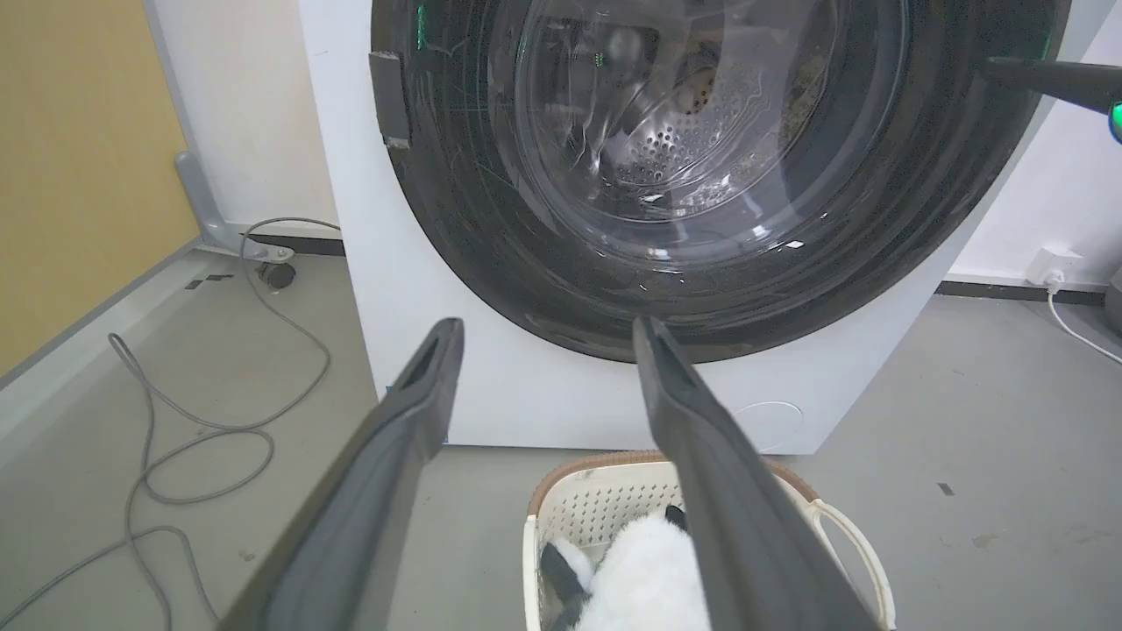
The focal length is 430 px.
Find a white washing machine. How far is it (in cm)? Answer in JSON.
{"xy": [706, 163], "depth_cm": 40.7}
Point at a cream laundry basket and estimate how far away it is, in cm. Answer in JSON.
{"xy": [609, 487], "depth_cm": 46.5}
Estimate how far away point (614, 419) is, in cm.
55.6
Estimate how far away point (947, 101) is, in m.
0.309
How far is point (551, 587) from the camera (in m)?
0.451
